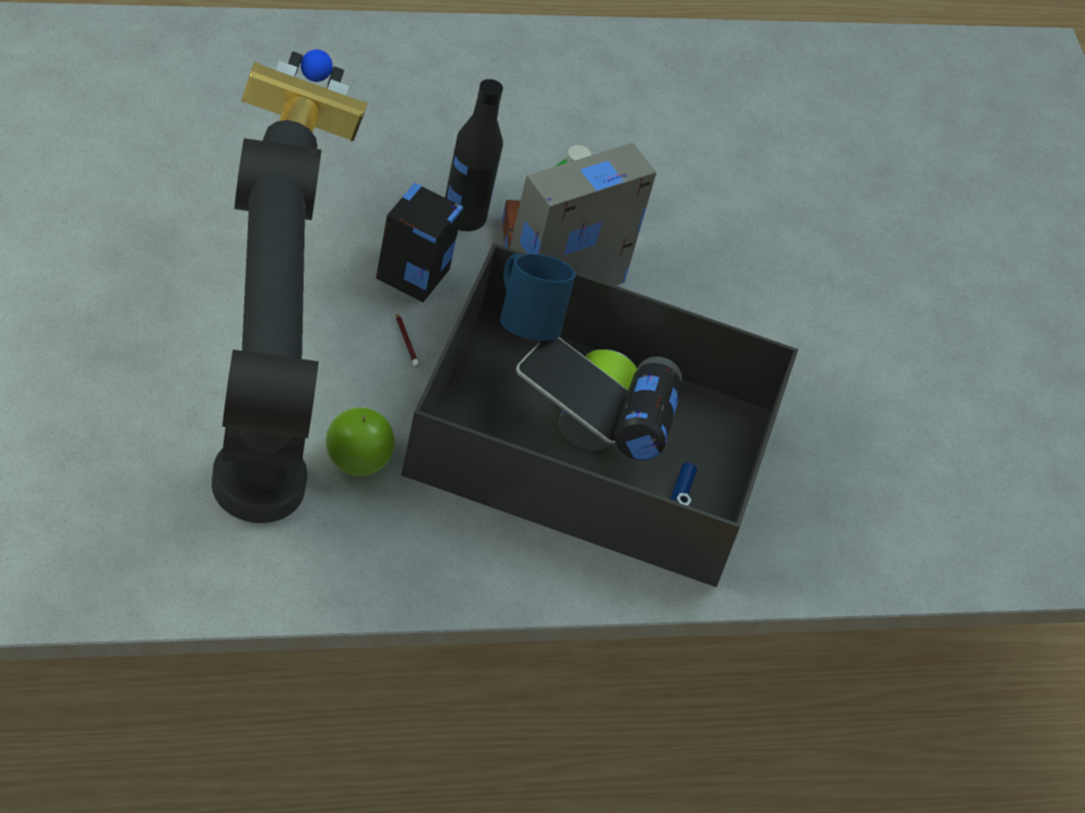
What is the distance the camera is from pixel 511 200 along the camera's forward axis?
323.8cm

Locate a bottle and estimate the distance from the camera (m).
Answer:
(476, 158), 3.137 m

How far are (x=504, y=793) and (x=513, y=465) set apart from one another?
0.768 m

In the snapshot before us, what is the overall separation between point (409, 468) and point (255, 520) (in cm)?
19.9

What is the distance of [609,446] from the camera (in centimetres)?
304.3

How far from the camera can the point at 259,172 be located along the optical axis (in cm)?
284.1

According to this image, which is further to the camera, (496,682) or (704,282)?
(496,682)

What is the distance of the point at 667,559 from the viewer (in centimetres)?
292.6

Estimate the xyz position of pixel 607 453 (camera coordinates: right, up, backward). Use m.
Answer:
(0.079, -0.058, -3.035)

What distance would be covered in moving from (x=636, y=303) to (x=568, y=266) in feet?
0.365

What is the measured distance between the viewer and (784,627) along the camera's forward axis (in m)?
2.936

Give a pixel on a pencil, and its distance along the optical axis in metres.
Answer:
(407, 341), 3.091 metres

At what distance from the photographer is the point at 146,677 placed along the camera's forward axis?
351.0 centimetres

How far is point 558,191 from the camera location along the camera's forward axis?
3021 millimetres

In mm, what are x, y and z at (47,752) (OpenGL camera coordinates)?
(-682, -478, -3406)

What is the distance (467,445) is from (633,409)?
0.199 m

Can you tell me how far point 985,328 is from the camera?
3.289 metres

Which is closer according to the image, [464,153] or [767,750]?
[464,153]

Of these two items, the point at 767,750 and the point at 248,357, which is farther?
the point at 767,750
